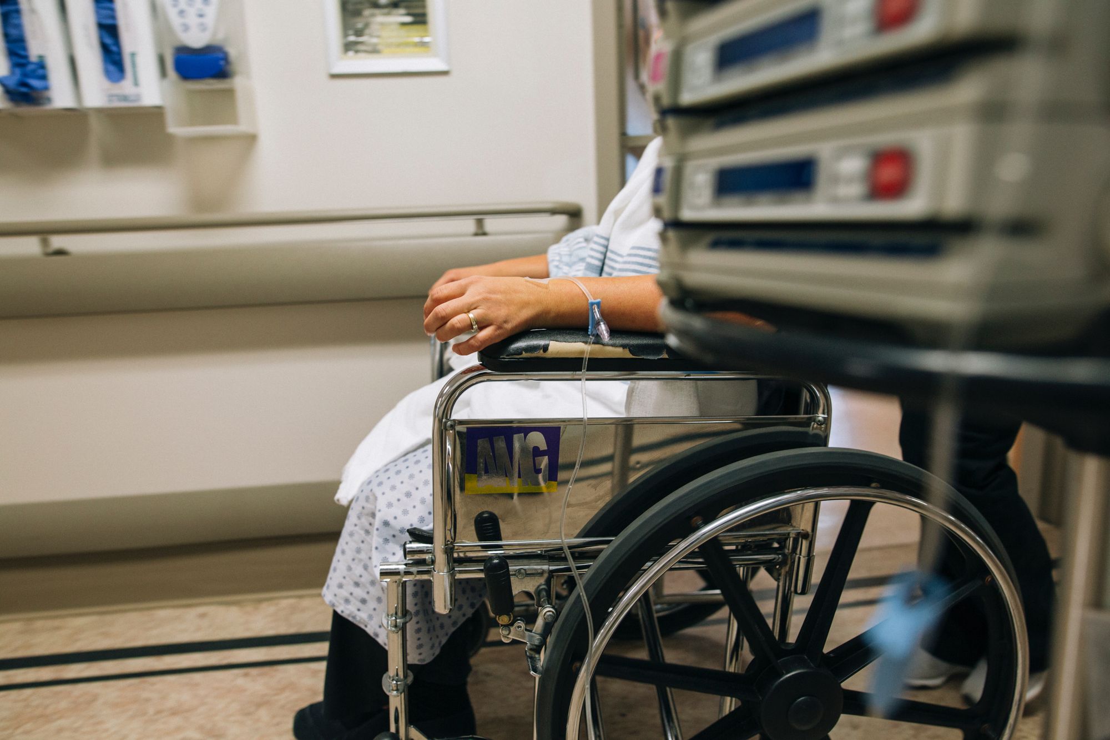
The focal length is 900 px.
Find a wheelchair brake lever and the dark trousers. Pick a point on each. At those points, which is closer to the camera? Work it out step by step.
Wheelchair brake lever: at (535, 632), depth: about 107.5 cm
Dark trousers: at (1004, 521), depth: about 150.9 cm
Depths: 107.5 < 150.9
Closer: wheelchair brake lever
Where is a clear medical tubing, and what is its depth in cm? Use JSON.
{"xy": [604, 333], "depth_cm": 104.4}
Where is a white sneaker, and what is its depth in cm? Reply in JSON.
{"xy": [981, 680], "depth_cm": 153.7}
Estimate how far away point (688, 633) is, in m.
1.841
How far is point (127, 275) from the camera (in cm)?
187.6
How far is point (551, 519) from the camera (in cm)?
113.6
